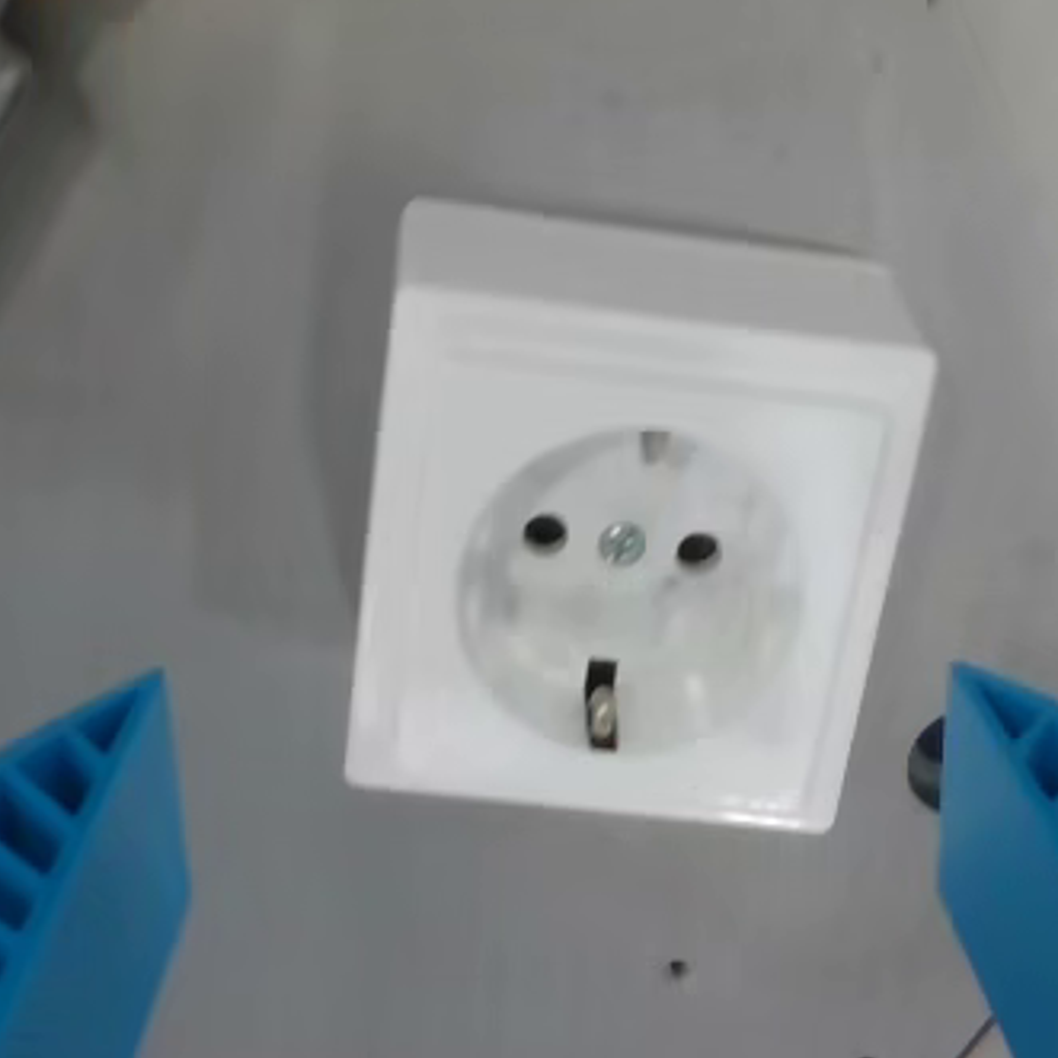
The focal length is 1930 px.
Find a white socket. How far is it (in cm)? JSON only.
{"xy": [653, 433], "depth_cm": 22.4}
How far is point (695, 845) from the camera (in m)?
0.29
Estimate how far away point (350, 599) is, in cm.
27.5
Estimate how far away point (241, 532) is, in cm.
26.9
